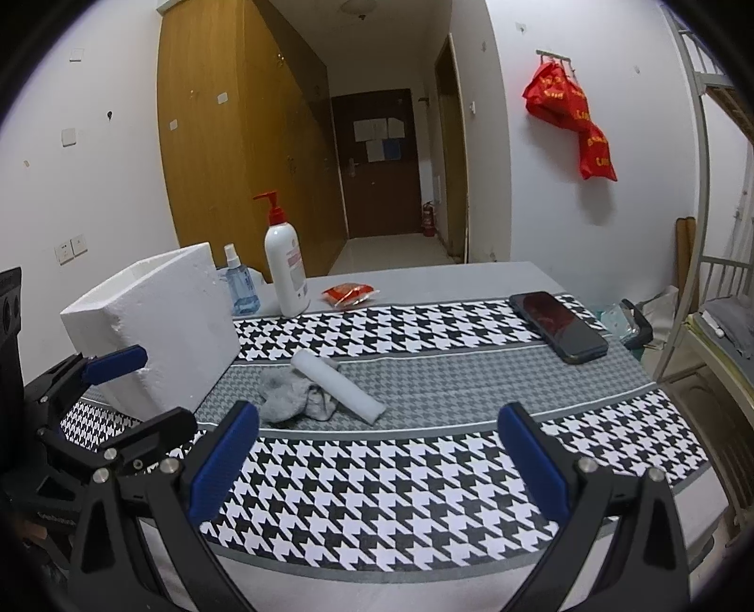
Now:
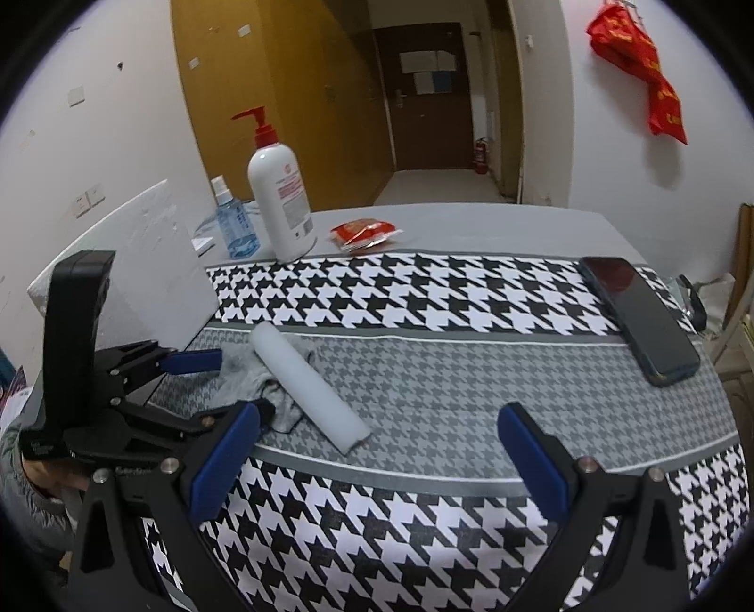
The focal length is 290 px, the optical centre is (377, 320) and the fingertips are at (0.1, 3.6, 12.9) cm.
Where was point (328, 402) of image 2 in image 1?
[357, 394]
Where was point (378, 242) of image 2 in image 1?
[361, 300]
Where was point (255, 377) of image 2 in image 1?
[300, 385]
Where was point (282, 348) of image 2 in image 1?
[319, 365]
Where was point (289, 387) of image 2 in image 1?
[329, 388]
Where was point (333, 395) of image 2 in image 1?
[359, 390]
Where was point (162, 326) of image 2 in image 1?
[204, 360]
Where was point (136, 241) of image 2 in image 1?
[189, 289]
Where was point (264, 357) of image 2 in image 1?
[305, 371]
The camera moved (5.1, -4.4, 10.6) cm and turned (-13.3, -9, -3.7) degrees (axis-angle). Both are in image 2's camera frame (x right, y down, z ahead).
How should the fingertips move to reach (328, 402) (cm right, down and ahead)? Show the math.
Same point in image 1: (357, 394)
Lens distortion: small
Without the rotation = (357, 394) rotated by (13.3, 9, 3.7) degrees = (400, 325)
Parallax in y = 325 - 402 = -77 px
Pixels from centre = 325 - 320 = 5 px
Depth = (focal length × move down - pixels from centre × move ahead) / parallax = (290 × (-4.4) - 5 × 10.6) / (-77) = (-1276 - 53) / (-77) = -1329 / (-77) = 17.3 cm
Right of the camera ≈ -3.0 cm
Down from the camera ≈ 5.1 cm
Offset = (right, down, depth) - fingertips = (-3.0, 5.1, 17.3) - (0.1, 3.6, 12.9) = (-3.1, 1.5, 4.4) cm
Between the fingers? no
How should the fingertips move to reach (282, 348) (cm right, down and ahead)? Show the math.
Same point in image 1: (319, 365)
Lens distortion: small
Without the rotation = (319, 365) rotated by (13.3, 9, 3.7) degrees = (365, 295)
Parallax in x = 365 - 282 = 83 px
Pixels from centre = 365 - 377 = -12 px
Depth = (focal length × move right - pixels from centre × move ahead) / parallax = (290 × 5.1 - (-12) × 10.6) / 83 = (1479 - (-127.2)) / 83 = 1606.2 / 83 = 19.4 cm
Right of the camera ≈ -6.7 cm
Down from the camera ≈ 2.0 cm
Offset = (right, down, depth) - fingertips = (-6.7, 2.0, 19.4) - (0.1, 3.6, 12.9) = (-6.8, -1.6, 6.5) cm
Between the fingers? no
